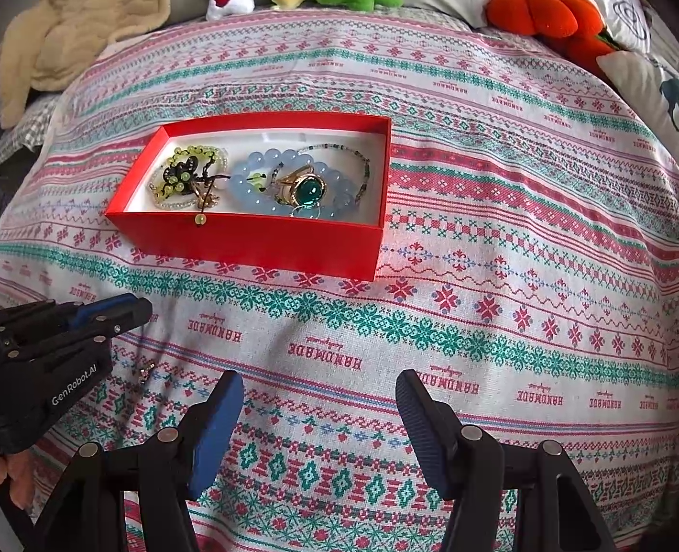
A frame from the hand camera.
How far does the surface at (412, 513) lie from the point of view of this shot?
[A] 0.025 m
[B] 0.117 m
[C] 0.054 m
B

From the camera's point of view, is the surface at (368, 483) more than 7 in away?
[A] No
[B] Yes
A

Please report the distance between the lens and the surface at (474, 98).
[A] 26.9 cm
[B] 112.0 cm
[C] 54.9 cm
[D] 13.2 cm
A

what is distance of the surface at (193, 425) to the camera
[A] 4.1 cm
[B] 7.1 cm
B

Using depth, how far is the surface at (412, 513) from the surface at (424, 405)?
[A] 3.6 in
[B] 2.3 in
A

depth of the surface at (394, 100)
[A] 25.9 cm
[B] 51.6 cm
A

